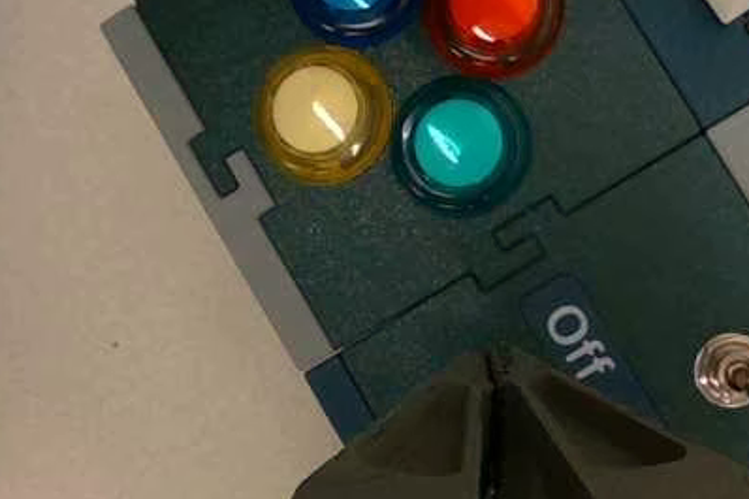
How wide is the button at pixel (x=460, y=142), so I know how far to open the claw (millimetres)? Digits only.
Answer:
31
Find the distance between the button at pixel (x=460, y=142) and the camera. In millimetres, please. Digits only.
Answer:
177
